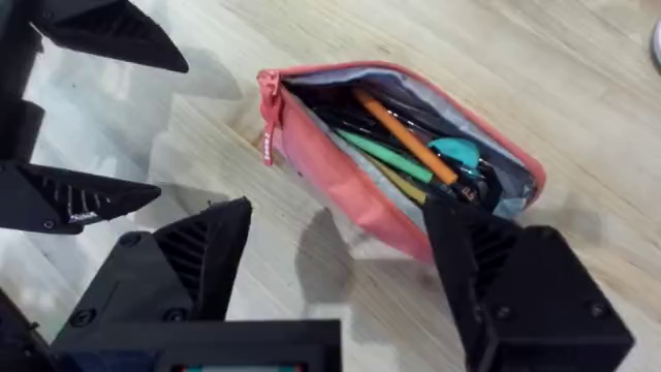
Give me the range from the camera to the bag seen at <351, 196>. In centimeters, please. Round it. 26
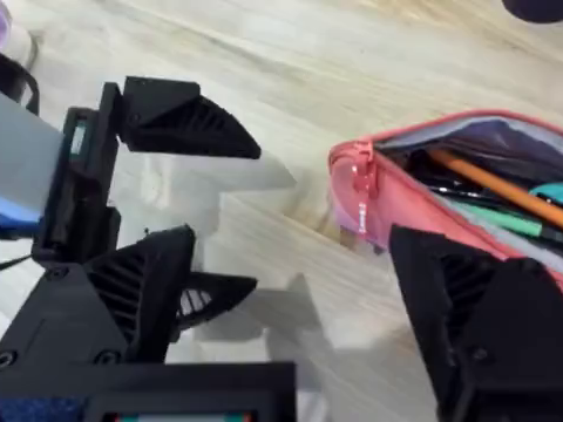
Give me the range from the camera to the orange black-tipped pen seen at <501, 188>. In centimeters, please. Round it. 30
